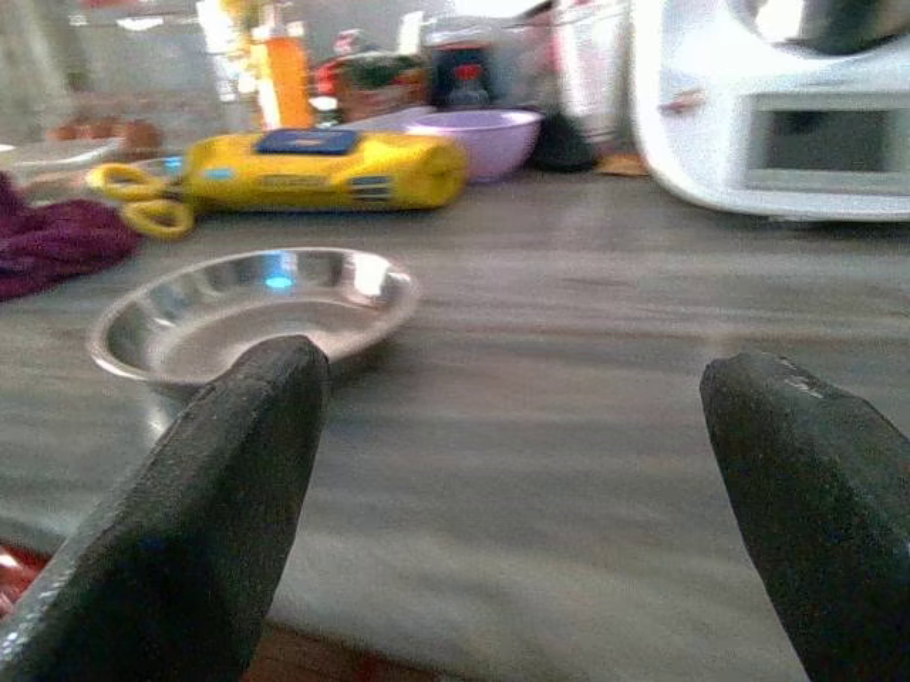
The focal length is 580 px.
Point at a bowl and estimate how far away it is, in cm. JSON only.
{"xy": [241, 311], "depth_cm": 33.0}
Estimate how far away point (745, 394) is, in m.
0.088
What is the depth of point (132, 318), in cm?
29.8
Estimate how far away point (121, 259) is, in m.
0.456
